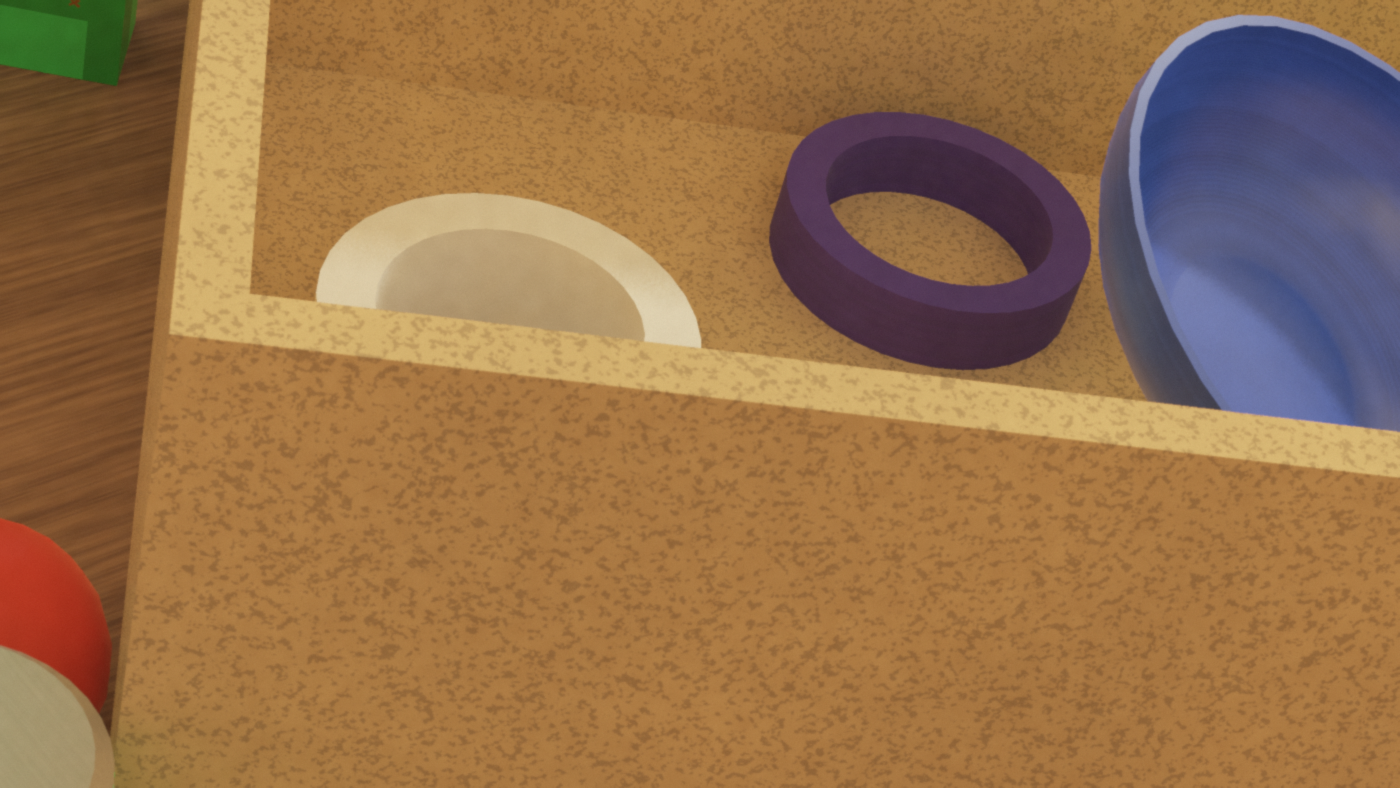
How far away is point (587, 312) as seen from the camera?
810 mm

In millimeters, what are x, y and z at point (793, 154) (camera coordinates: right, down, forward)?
(30, -78, 902)

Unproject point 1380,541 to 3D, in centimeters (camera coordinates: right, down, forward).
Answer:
(13.3, 2.9, 54.4)

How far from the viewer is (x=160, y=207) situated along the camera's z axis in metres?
0.854

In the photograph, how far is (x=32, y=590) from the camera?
0.645 m

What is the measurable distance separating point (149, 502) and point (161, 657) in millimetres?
42

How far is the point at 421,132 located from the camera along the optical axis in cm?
90.7

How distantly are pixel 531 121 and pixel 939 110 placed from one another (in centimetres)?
14.0

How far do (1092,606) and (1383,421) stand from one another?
21.5cm

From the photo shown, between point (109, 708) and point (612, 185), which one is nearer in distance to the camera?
point (109, 708)

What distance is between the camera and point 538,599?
538 millimetres

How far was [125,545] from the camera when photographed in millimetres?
747

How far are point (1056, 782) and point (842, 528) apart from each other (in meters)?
0.093

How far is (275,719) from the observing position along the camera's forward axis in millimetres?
555

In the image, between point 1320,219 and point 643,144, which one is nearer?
point 1320,219

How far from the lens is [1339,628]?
561mm

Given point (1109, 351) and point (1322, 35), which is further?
point (1109, 351)
